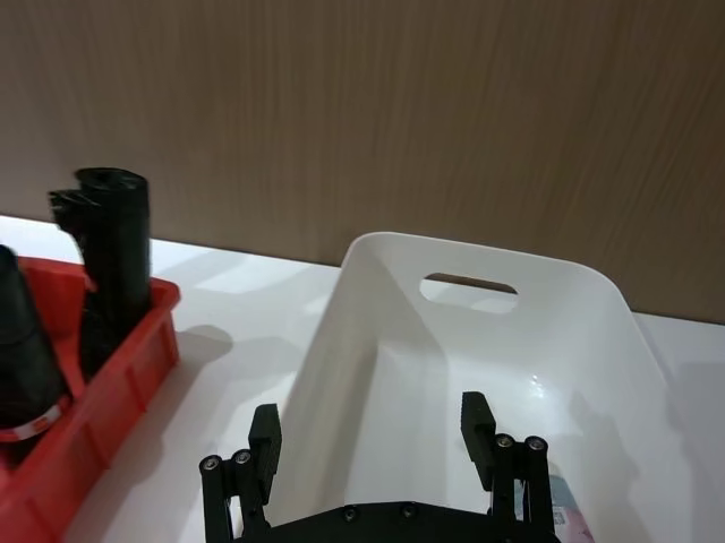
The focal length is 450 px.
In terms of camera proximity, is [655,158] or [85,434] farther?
[655,158]

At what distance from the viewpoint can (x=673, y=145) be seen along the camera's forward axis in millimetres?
385

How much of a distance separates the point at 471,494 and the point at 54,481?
0.824 ft

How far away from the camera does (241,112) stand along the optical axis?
430 mm

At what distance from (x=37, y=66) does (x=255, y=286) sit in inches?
11.94

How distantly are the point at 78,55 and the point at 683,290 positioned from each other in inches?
25.61

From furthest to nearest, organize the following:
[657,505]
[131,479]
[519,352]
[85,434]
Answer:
1. [519,352]
2. [131,479]
3. [85,434]
4. [657,505]

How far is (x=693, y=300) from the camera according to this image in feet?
1.535

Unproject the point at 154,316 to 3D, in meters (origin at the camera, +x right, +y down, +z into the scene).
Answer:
(-0.147, 0.031, 0.317)

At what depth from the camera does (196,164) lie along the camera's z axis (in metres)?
0.469

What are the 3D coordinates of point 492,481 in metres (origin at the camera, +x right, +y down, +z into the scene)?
(0.039, 0.063, 0.133)

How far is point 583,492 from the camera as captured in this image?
29.8 cm

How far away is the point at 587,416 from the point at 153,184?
473 mm

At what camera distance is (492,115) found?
39.6cm

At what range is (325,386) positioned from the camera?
300 mm

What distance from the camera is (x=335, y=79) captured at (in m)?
0.399

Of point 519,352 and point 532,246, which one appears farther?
point 532,246

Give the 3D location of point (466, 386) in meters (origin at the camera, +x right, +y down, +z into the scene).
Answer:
(0.089, 0.096, 0.375)

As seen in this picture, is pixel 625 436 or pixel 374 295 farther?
pixel 374 295

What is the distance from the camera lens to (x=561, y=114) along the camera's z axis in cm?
38.6

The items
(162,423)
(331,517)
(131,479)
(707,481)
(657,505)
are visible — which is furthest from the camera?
(162,423)

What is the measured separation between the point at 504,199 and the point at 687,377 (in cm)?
23.7

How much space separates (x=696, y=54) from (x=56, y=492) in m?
0.530
